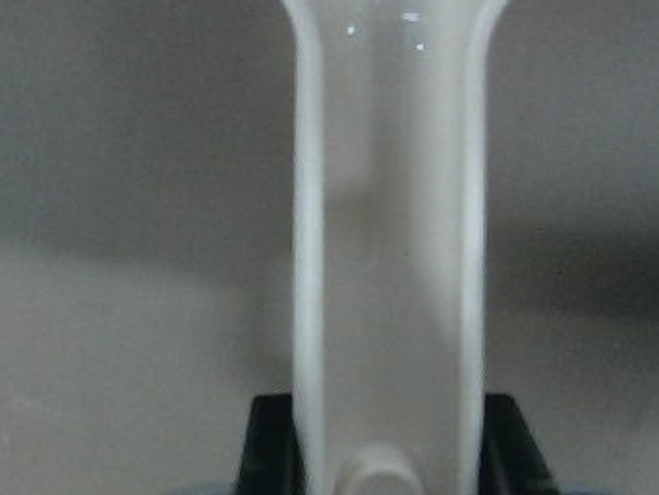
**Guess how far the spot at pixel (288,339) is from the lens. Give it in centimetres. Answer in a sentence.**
In this image, the depth of the spot at pixel (288,339) is roughly 22.2 centimetres.

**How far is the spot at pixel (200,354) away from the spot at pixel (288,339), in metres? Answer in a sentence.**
Measured point to point, the spot at pixel (200,354) and the spot at pixel (288,339) are 0.022 metres apart.

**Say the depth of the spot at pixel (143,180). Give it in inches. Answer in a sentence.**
The spot at pixel (143,180) has a depth from the camera of 8.5 inches.

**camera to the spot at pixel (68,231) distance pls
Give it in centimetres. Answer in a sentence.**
The camera is separated from the spot at pixel (68,231) by 21.7 centimetres.

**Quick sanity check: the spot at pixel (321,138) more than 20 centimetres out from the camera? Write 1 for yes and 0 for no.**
0

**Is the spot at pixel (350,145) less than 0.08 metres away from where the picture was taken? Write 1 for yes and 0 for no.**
0

